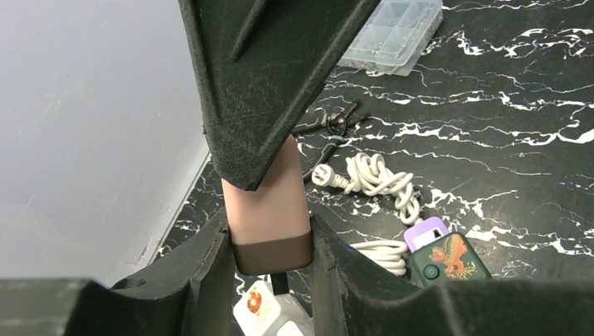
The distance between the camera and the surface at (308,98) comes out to 9 centimeters.
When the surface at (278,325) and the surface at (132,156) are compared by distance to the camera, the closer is the surface at (278,325).
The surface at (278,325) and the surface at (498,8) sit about 57 centimeters from each other.
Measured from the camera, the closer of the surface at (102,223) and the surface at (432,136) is the surface at (432,136).
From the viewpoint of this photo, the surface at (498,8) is 57 centimeters away.
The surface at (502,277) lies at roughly 39 centimeters from the camera.
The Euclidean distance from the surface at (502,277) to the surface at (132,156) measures 61 centimeters.
